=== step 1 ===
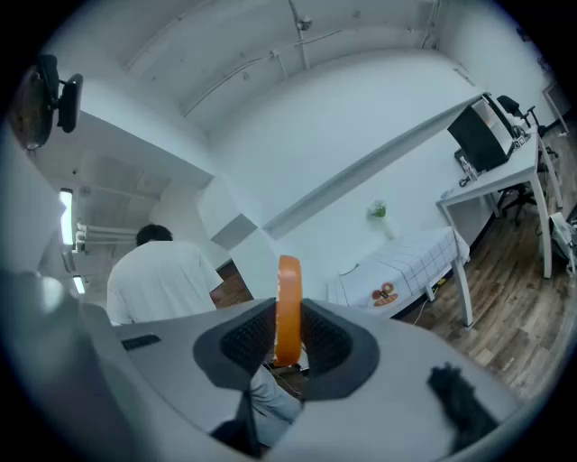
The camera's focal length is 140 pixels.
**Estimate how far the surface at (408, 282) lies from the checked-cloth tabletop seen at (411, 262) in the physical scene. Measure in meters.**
0.098 m

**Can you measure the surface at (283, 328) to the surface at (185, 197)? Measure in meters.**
2.147 m

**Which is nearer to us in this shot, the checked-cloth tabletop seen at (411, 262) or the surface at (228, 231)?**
the checked-cloth tabletop seen at (411, 262)

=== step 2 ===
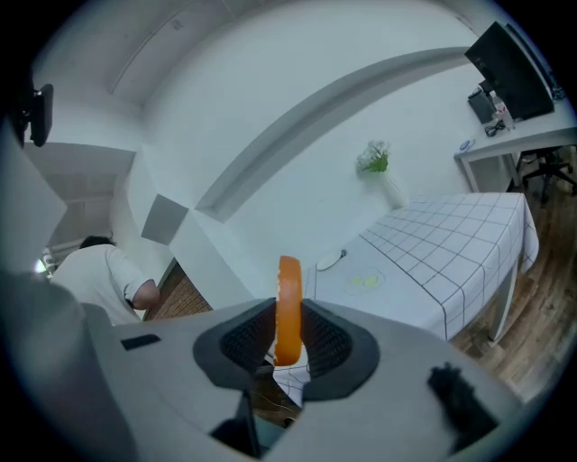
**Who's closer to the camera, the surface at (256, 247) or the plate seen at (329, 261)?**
the plate seen at (329, 261)

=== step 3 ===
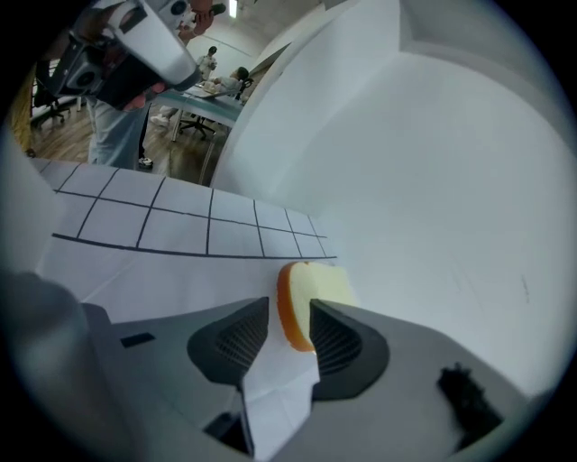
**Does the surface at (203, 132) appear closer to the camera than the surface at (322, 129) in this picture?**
no

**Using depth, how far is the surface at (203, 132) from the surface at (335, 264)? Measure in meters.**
2.110 m

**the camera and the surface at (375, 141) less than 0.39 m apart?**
yes

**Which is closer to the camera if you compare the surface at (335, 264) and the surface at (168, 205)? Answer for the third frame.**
the surface at (168, 205)

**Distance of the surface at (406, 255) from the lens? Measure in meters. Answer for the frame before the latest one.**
0.337 m

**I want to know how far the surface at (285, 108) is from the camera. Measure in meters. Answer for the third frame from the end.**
1.211 m

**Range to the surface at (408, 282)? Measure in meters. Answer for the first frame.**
0.501 m

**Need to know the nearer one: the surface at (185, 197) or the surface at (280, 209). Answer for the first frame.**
the surface at (280, 209)

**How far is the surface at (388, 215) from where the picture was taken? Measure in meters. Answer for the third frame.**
0.221 m

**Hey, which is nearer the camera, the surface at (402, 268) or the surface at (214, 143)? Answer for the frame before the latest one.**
the surface at (402, 268)

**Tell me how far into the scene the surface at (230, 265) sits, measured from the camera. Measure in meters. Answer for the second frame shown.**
0.703 m

